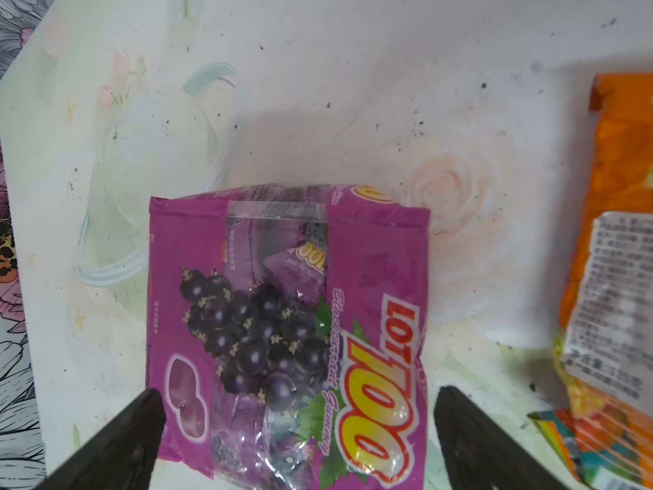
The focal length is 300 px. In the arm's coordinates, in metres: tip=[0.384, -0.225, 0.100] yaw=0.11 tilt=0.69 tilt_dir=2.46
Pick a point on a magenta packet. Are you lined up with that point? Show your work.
Magenta packet: pixel (287, 375)
Where the gripper would land if lowered vertically: (332, 376)
Gap right in the picture ≈ -0.019 m
Gap up in the picture ≈ -0.003 m
Picture right, in the arm's axes = (cos(yaw), sin(yaw)) = (cos(0.11), sin(0.11)) = (0.994, 0.110)
Picture up, in the arm's axes = (-sin(yaw), cos(yaw)) = (-0.110, 0.994)
Move = gap right × picture right + gap up × picture up = -0.019 × (0.994, 0.110) + (-0.003) × (-0.110, 0.994) = (-0.019, -0.005) m
Goal = tip + move = (0.384, -0.225) + (-0.019, -0.005) = (0.365, -0.230) m
Length of the move = √((-0.019)² + (-0.005)²) = 0.01965 m
Lined up (within 0.02 m)? 0.01965 < 0.02, so yes
